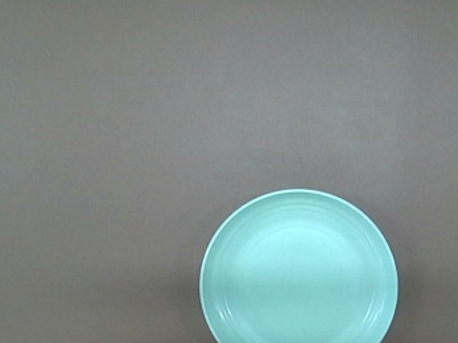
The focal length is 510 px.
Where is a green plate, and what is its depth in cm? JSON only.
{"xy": [297, 273], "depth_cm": 52.9}
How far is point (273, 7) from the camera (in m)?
0.504
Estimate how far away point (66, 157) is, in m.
0.531
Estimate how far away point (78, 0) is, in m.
0.511
